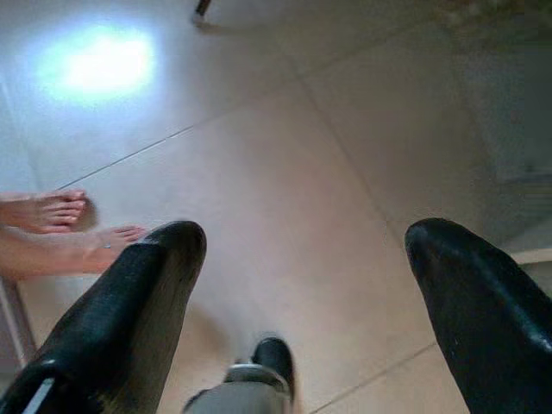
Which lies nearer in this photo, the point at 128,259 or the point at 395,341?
the point at 128,259

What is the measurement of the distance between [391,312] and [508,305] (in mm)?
603

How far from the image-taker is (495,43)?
32.87 inches

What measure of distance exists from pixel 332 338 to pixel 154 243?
59.2 centimetres

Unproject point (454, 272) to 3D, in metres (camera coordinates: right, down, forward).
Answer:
(0.039, 0.016, 0.077)

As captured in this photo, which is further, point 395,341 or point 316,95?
point 316,95

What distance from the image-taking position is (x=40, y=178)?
68.1 cm

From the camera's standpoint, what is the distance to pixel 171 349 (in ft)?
0.260

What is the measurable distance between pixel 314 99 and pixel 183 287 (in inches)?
27.11

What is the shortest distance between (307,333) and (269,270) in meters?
0.127

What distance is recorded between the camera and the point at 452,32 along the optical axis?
83.8cm

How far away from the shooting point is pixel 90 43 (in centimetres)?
74.5

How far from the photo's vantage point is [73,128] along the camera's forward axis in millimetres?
701

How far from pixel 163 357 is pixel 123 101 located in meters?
0.741

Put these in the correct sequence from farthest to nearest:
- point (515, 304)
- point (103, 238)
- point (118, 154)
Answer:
1. point (118, 154)
2. point (103, 238)
3. point (515, 304)

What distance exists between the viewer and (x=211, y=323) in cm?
61.7

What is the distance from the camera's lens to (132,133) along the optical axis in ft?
2.290

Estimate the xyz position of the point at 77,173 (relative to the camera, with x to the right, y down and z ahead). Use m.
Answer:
(-0.392, -0.051, 0.683)

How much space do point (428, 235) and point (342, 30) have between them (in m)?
0.824

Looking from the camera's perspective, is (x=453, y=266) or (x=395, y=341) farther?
(x=395, y=341)

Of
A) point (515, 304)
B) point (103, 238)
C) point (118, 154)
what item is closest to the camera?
point (515, 304)

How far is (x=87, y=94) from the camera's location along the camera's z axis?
2.351 ft

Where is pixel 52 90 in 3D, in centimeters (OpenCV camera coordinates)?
(-46.4, -22.3, 71.9)
